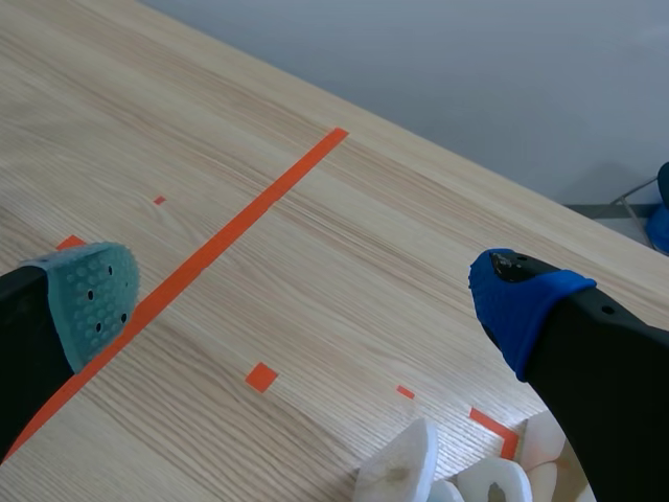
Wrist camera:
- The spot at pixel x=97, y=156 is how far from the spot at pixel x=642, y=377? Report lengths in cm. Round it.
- approx 50 cm
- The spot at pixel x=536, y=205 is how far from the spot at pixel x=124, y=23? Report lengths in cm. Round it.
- approx 64 cm
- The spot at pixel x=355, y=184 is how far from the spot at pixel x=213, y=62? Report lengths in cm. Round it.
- approx 29 cm
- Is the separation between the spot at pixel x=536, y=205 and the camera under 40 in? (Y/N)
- Y
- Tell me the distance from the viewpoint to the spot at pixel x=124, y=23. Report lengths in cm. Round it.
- 60 cm.
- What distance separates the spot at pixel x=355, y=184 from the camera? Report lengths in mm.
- It's roughly 482 mm from the lens.
